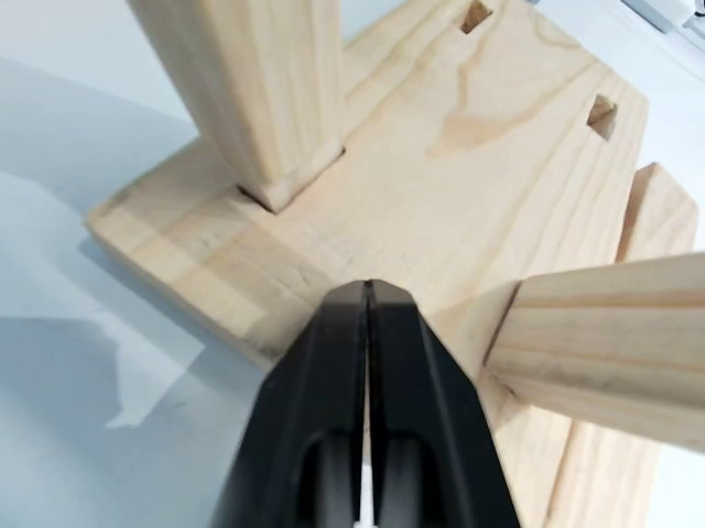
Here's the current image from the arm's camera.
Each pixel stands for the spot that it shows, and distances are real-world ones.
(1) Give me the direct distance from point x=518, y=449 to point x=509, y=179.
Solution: About 105mm
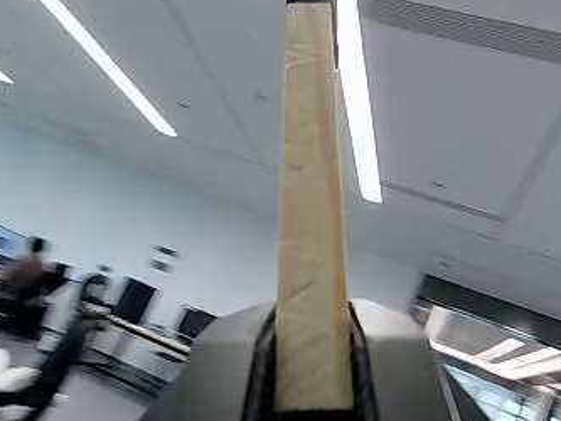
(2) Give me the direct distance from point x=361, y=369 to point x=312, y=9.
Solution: About 89mm
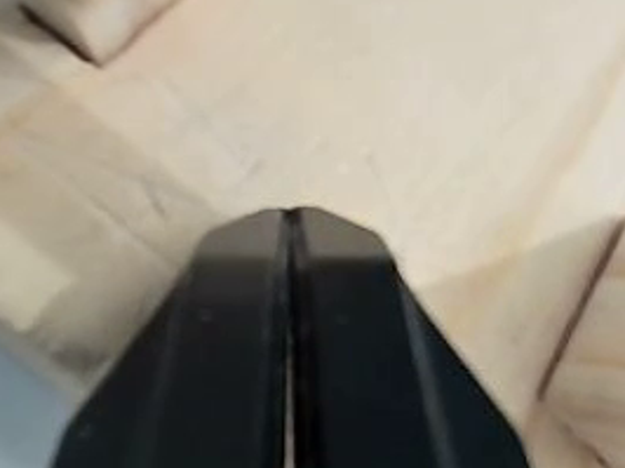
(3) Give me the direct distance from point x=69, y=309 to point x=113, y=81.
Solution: About 36mm
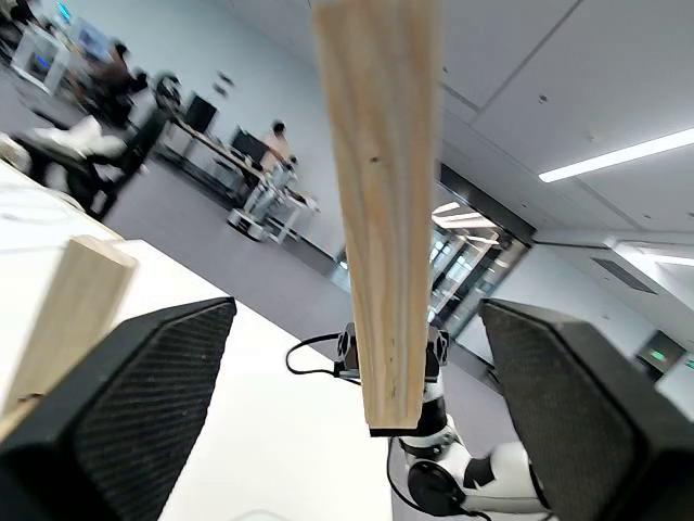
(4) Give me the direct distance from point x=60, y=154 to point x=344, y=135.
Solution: About 1644mm
